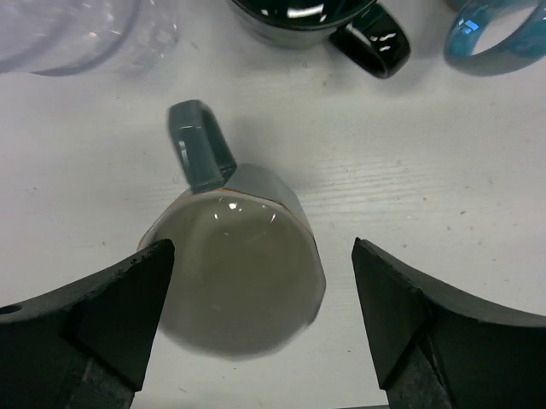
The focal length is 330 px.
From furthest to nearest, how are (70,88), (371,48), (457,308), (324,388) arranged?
(324,388)
(70,88)
(371,48)
(457,308)

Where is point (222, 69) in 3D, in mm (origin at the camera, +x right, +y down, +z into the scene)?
(-37, -91, 220)

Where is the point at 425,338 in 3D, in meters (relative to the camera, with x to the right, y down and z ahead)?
(0.036, 0.032, 0.081)

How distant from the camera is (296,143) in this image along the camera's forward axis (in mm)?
235

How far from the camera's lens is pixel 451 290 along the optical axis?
92 millimetres

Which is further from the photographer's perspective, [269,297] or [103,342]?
[269,297]

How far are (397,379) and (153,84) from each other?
21.8 cm

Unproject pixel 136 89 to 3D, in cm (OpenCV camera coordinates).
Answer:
(-9.6, -8.0, 22.3)

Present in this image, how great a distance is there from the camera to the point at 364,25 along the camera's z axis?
15.0cm

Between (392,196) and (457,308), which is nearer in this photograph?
(457,308)

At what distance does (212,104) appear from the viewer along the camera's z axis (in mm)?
226

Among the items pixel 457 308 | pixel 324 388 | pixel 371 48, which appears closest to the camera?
pixel 457 308

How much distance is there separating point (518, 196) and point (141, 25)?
27.4 centimetres

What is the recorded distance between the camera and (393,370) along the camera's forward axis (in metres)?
0.102

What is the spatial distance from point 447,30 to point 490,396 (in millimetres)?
225

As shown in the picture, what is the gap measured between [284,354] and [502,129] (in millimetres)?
247

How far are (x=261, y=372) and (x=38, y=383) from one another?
25.9cm

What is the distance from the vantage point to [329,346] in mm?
289

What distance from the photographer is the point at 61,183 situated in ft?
0.795

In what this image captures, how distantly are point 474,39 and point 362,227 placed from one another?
139mm

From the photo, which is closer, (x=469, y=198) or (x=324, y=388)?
(x=469, y=198)

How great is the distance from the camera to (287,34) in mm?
153

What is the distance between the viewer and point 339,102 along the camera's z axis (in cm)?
22.7
